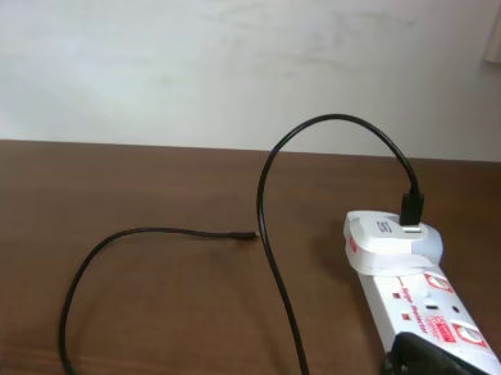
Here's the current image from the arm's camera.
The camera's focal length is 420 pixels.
Prompt: Compute the lateral displacement of the strip seen at (427, 314) from the center of the fingertips. A rough figure will do.
Response: 17 cm right

Prompt: Tell me whether the jaws would still fall short of the strip seen at (427, 314) once pushed 37 cm along their axis. (yes/no)
Response: no

